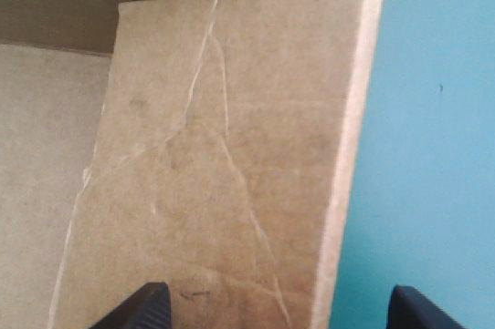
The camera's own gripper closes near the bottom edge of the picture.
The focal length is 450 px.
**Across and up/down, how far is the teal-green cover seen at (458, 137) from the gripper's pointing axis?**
0.083 meters to the right / 0.026 meters up

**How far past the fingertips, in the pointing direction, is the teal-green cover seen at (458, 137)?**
0.102 meters

